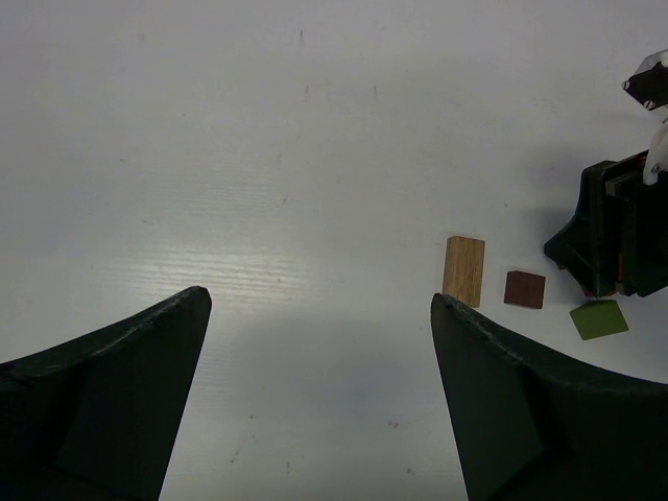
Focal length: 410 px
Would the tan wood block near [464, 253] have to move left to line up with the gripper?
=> Yes
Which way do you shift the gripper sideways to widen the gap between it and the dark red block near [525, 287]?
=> Left
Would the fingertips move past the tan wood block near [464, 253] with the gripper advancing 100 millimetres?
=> No
